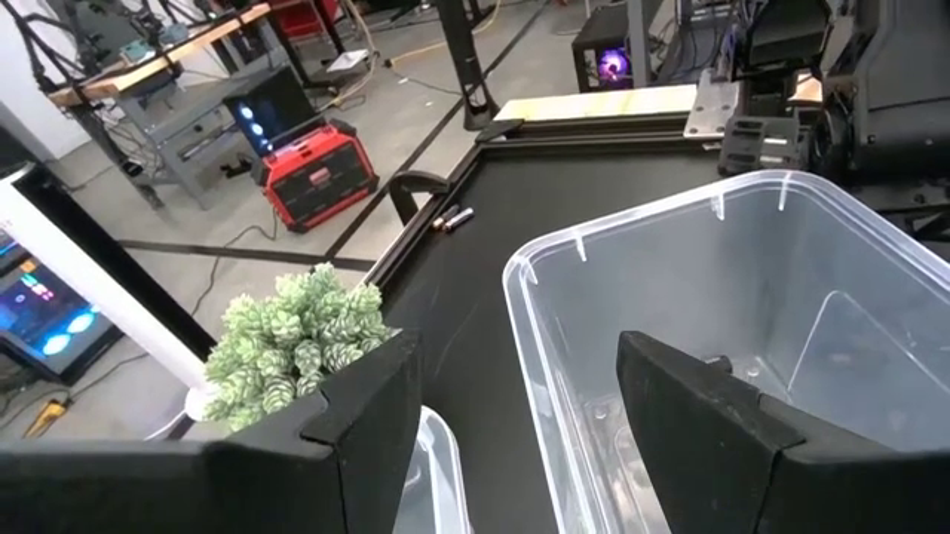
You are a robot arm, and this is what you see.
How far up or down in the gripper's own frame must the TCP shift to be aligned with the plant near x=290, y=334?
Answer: 4.0 in down
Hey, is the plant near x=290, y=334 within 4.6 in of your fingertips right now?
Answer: no
